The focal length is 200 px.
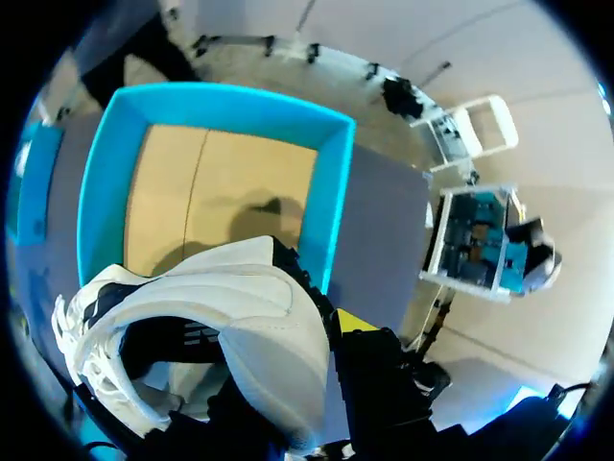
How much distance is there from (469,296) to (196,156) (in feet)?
6.850

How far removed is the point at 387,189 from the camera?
42.8 cm

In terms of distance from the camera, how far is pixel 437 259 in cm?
143.1

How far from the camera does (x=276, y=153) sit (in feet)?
1.102

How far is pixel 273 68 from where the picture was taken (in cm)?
100.9

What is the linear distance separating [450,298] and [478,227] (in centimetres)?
84.9

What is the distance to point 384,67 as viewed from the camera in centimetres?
115.0

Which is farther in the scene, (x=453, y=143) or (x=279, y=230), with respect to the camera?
(x=453, y=143)

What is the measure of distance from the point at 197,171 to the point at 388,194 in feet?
1.287

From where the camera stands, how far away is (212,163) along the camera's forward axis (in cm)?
30.0

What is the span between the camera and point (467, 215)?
1248 mm

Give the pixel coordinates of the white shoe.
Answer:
(253,326)

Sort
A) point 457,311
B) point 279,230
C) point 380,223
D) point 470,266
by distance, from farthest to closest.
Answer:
1. point 457,311
2. point 470,266
3. point 380,223
4. point 279,230

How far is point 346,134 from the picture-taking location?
238 mm

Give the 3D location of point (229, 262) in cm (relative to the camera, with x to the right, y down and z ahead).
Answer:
(-5.3, 1.5, 10.9)

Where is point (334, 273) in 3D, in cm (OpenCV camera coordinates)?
(2.8, 7.5, 40.3)

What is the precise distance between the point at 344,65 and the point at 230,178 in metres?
1.542

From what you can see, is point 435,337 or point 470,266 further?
point 435,337
